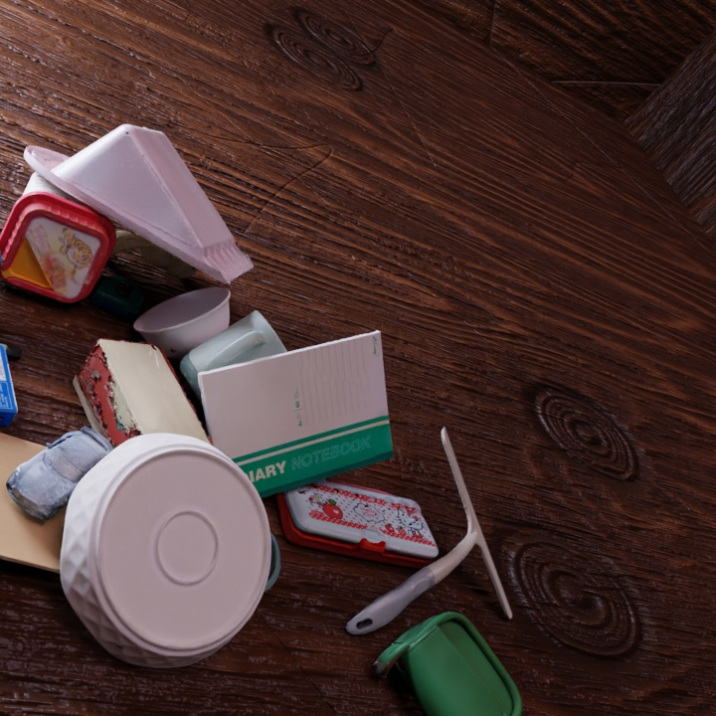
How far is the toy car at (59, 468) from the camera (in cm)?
83.4
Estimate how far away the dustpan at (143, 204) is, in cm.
107.8
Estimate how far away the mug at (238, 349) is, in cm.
98.9
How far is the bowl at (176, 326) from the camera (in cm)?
106.0
